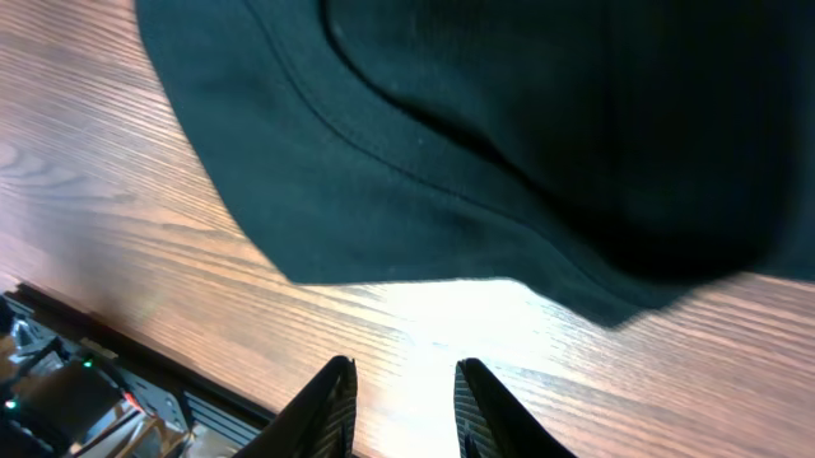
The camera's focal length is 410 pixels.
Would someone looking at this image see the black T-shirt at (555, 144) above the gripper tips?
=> Yes.
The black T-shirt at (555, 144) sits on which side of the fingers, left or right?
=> Right, as far as I can tell.
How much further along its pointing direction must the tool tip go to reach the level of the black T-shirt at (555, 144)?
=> 8 cm forward.
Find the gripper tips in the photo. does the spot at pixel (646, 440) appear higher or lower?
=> The spot at pixel (646, 440) is lower in the photo.
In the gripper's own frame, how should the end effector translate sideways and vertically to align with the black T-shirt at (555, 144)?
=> Shift 5 cm right and 4 cm up.
